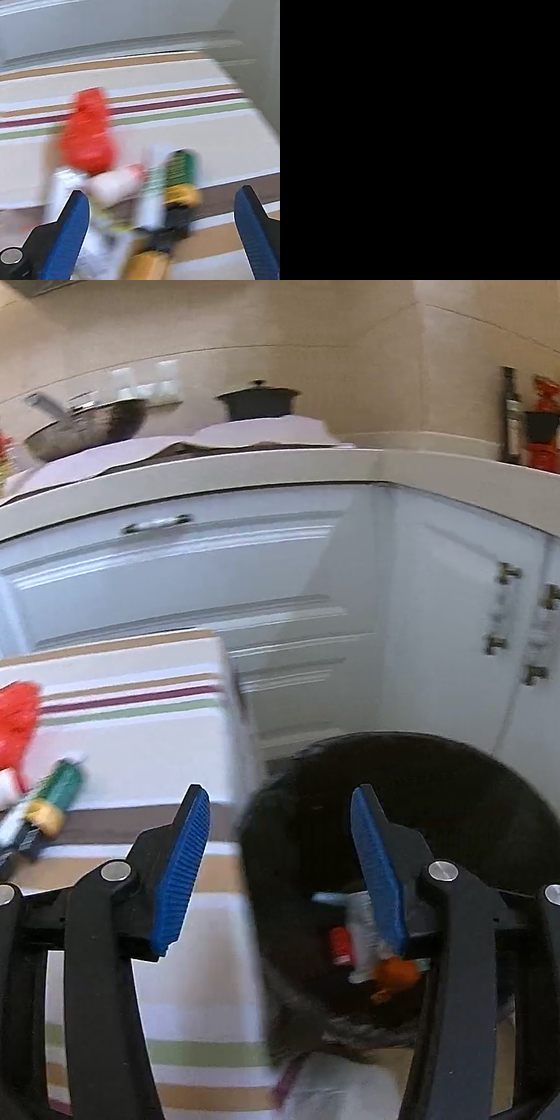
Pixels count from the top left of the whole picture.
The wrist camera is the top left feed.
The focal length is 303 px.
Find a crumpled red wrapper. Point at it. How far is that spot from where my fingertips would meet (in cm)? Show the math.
Where the fingertips would meet: pixel (160, 199), depth ≈ 13.1 cm
Crumpled red wrapper: pixel (87, 134), depth ≈ 23.4 cm
Ahead = object depth − fingertip depth = 23.4 − 13.1 = 10.3 cm
Right of the fingertips ≈ -5.8 cm
Down from the fingertips ≈ -2.4 cm
Distance = √(ahead² + right² + down²) = √(10.3² + (-5.8)² + (-2.4)²) = 12.1 cm
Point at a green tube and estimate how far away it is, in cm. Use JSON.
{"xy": [182, 178], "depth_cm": 21.8}
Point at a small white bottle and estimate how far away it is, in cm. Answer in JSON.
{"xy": [115, 184], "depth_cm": 21.5}
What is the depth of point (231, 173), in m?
0.250
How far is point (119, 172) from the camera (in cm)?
22.2
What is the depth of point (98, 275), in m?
0.164
